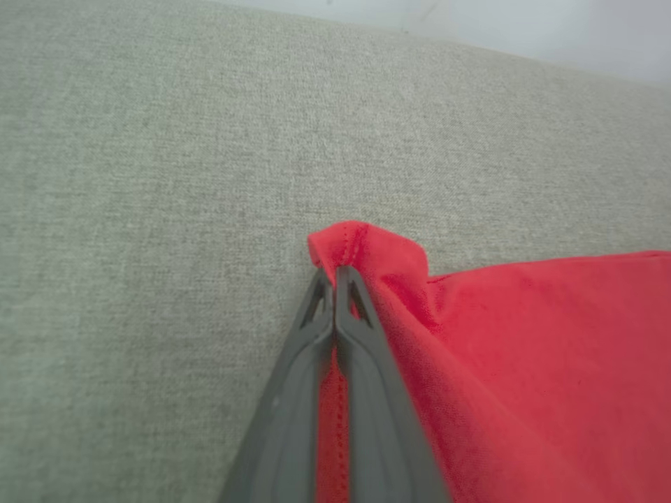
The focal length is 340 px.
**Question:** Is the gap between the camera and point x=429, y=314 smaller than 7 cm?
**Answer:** no

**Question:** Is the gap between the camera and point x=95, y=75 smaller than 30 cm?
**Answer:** yes

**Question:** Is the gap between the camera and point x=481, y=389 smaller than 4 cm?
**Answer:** no

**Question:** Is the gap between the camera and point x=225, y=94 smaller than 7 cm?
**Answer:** no

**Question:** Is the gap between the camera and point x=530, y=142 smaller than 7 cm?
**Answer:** no

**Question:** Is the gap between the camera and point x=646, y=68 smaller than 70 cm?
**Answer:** yes

